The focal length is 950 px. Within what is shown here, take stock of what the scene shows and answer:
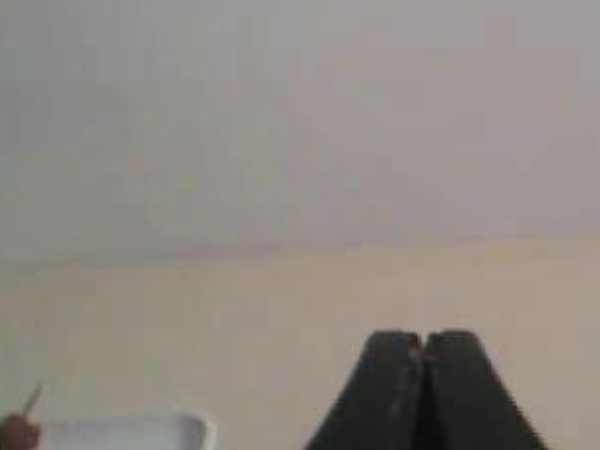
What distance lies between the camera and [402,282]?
712mm

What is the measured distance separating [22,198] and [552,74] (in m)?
0.420

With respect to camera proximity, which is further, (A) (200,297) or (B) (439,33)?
(A) (200,297)

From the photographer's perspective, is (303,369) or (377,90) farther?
(377,90)

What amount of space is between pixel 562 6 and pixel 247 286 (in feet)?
1.020

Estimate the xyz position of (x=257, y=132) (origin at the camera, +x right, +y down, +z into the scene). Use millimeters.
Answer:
(-32, -69, 726)

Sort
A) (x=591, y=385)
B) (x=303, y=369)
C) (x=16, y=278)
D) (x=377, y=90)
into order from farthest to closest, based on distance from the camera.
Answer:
1. (x=16, y=278)
2. (x=377, y=90)
3. (x=303, y=369)
4. (x=591, y=385)

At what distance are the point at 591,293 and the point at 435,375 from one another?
590 millimetres

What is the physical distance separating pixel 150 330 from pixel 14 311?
11.8cm

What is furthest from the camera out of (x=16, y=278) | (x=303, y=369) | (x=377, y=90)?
(x=16, y=278)

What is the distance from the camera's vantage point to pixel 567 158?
697 mm

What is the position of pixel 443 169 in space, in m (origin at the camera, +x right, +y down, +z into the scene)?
(0.108, -0.041, 0.718)

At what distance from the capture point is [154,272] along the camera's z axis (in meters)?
0.780

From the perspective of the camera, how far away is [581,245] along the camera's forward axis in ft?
2.381

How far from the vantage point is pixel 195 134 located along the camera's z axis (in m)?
0.735

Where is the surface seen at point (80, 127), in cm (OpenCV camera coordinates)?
(-16.4, -7.5, 74.6)

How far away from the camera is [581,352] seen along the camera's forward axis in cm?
60.1

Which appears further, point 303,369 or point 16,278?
point 16,278

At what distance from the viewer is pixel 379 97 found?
2.289 ft

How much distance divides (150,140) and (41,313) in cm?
14.8

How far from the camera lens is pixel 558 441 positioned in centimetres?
52.8

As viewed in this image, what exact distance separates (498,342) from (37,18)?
15.69 inches

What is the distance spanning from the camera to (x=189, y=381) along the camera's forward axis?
0.637m
